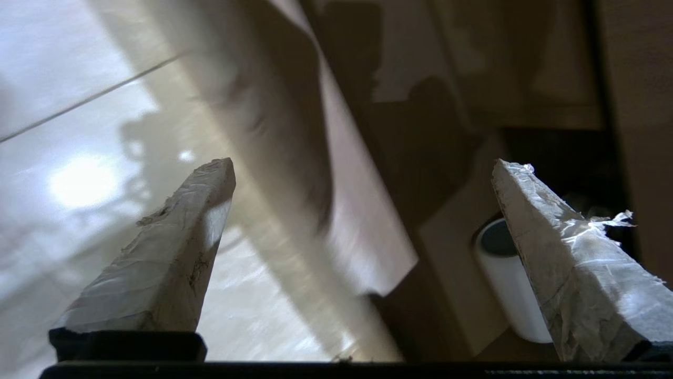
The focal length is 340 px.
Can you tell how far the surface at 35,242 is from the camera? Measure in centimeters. 42.2 cm
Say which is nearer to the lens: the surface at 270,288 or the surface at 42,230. the surface at 42,230
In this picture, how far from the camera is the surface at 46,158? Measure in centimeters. 41.2 cm
